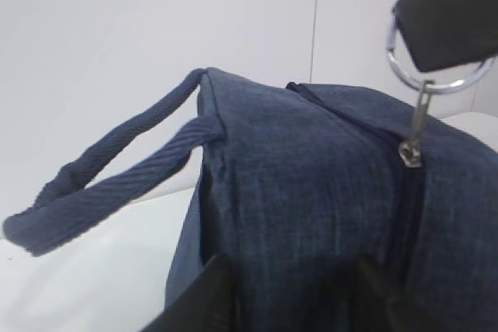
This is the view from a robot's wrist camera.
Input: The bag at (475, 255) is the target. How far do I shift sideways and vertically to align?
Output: 4.7cm right / 1.1cm up
